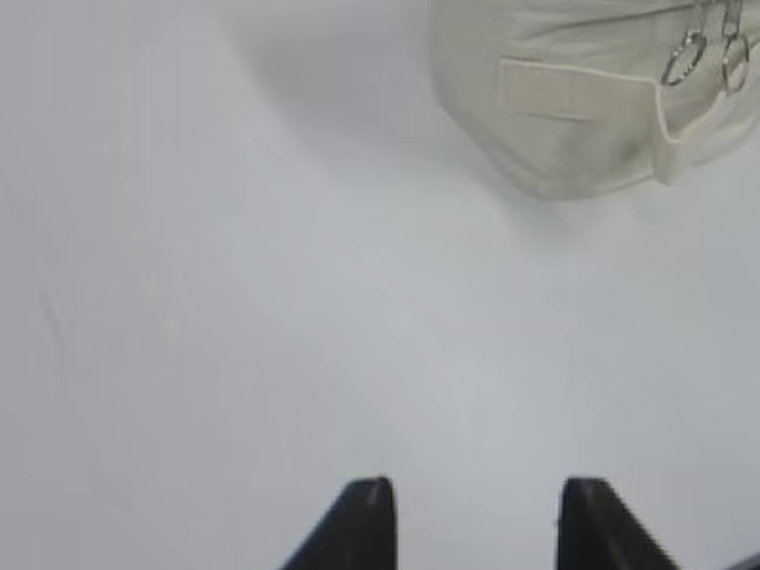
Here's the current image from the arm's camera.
is the pulls at <682, 60> left of the jaws
Answer: No
The pulls at <682, 60> relative to the end effector axis, up/down, as seen from the wrist camera?
Answer: Up: 0.5 in
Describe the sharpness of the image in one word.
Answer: Blurry
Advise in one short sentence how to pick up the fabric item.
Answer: Pinch a fold of the fabric or its strap firmly and lift slowly.
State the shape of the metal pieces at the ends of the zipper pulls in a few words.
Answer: Oval rings
how far do I still have to push forward to be even with the pulls at <682, 60>
Answer: 14.3 in
